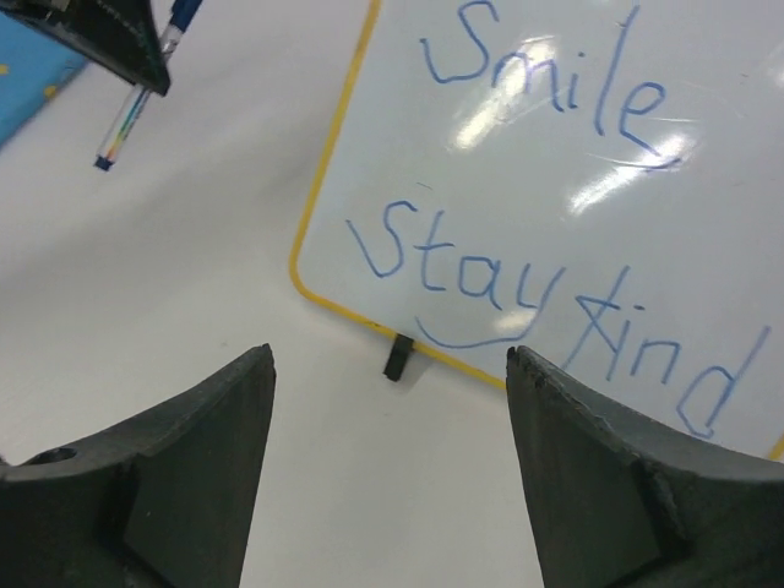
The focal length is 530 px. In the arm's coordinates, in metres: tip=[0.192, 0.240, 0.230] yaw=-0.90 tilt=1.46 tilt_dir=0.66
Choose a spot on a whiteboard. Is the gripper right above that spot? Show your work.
Whiteboard: pixel (633, 208)
Where the gripper would land: (342, 509)
Offset right in the image: about 0.155 m
Offset up in the image: about 0.145 m
Image right, in the arm's axes = (cos(yaw), sin(yaw)) = (cos(-0.90), sin(-0.90)) = (0.622, -0.783)
Image up, in the arm's axes = (-sin(yaw), cos(yaw)) = (0.783, 0.622)
Move = offset right * image right + offset up * image up = 0.155 * (0.622, -0.783) + 0.145 * (0.783, 0.622) = (0.210, -0.031) m
New position = tip + move = (0.192, 0.240) + (0.210, -0.031) = (0.402, 0.209) m
Distance to move = sqrt(0.210^2 + (-0.031)^2) = 0.212 m
Lined up (within 0.02 m)? 0.212 >= 0.02, so no
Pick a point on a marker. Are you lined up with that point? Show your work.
Marker: pixel (121, 129)
Where the gripper would land: (342, 509)
Offset right in the image: about -0.154 m
Offset up in the image: about 0.194 m
Image right, in the arm's axes = (cos(yaw), sin(yaw)) = (cos(-0.90), sin(-0.90)) = (0.622, -0.783)
Image up, in the arm's axes = (-sin(yaw), cos(yaw)) = (0.783, 0.622)
Move = offset right * image right + offset up * image up = -0.154 * (0.622, -0.783) + 0.194 * (0.783, 0.622) = (0.056, 0.241) m
New position = tip + move = (0.192, 0.240) + (0.056, 0.241) = (0.248, 0.481) m
Distance to move = sqrt(0.056^2 + 0.241^2) = 0.247 m
Lined up (within 0.02 m)? 0.247 >= 0.02, so no
